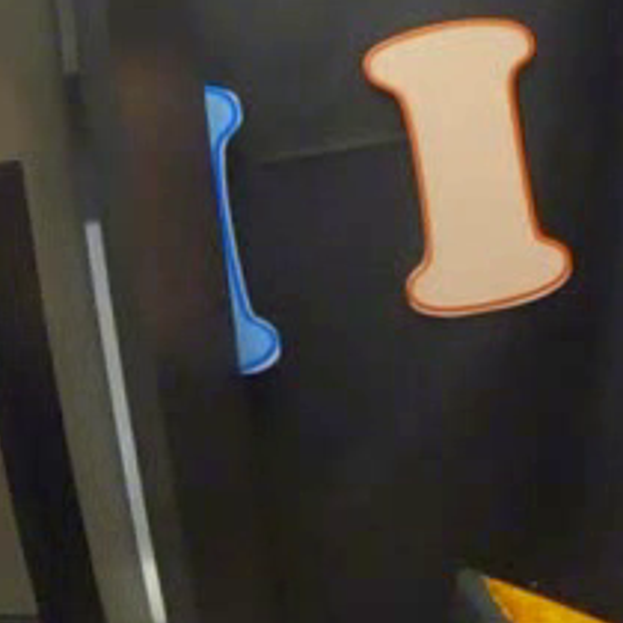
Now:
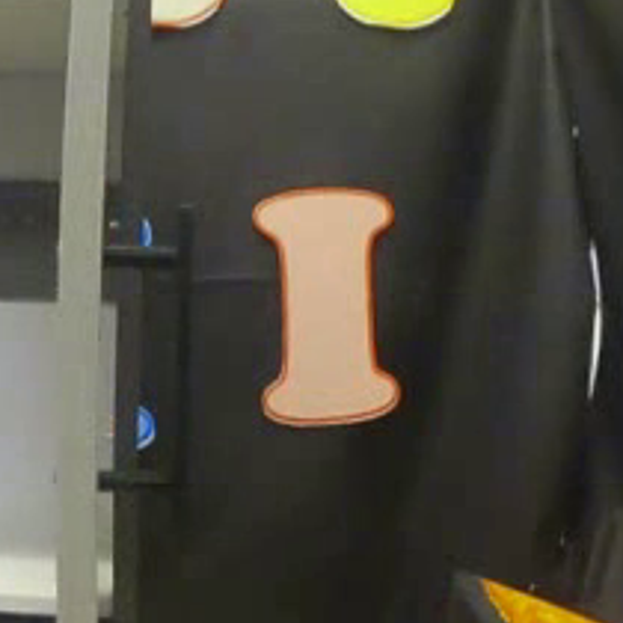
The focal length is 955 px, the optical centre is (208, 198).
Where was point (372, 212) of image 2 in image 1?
[507, 44]
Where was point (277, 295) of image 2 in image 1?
[407, 158]
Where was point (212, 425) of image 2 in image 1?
[348, 328]
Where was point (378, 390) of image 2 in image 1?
[544, 262]
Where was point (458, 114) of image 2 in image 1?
out of view
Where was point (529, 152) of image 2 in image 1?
out of view
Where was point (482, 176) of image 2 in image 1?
out of view
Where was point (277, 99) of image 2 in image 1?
out of view
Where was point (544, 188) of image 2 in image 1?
out of view
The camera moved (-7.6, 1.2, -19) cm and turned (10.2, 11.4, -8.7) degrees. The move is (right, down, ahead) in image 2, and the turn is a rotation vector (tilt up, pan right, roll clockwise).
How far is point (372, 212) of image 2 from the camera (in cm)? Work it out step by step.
Match in image 1: (507, 44)
Lens distortion: too large to triangulate
Depth by eye: about 115.6 cm
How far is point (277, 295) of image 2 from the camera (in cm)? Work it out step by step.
Match in image 1: (407, 158)
Lens distortion: too large to triangulate
Depth by eye: about 112.7 cm
